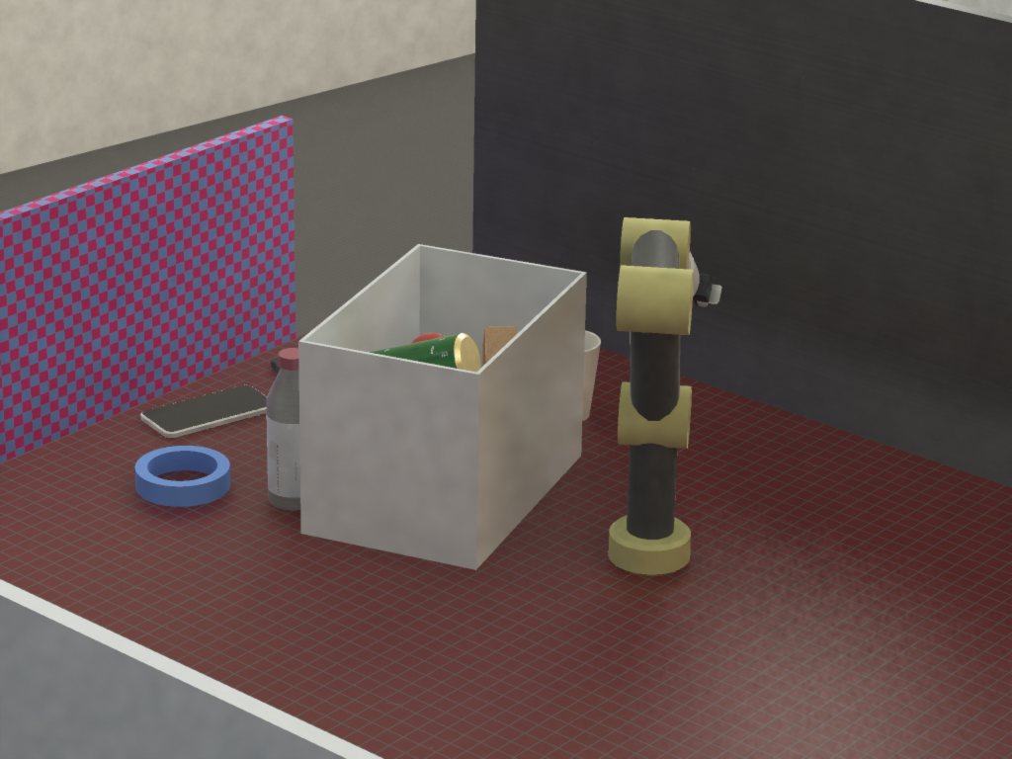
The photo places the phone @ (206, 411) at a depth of 335 cm.
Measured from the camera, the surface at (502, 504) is 306 cm away.
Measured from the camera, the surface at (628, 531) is 303 cm away.
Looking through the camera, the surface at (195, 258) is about 373 cm away.
